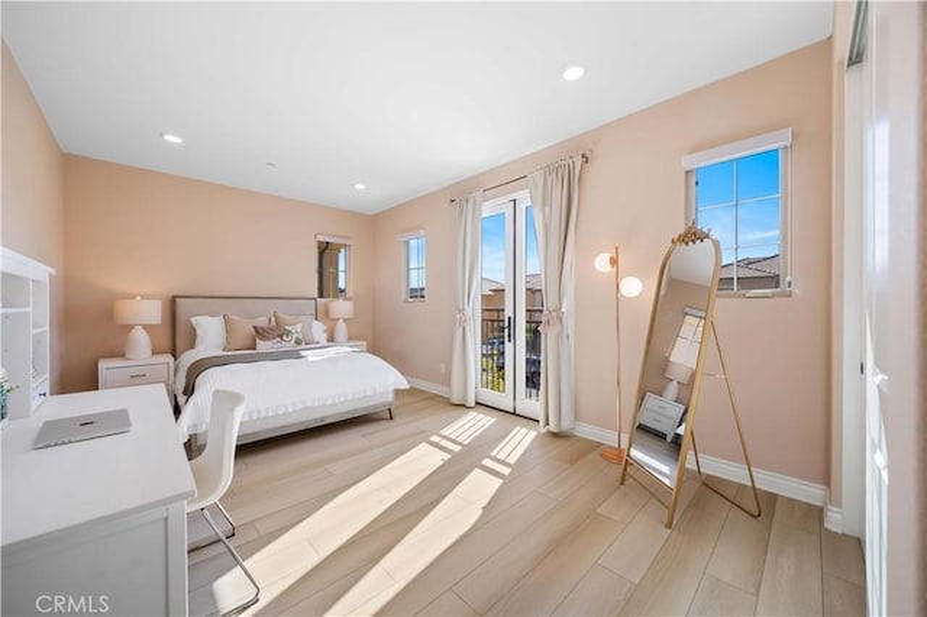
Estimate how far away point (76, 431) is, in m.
1.323
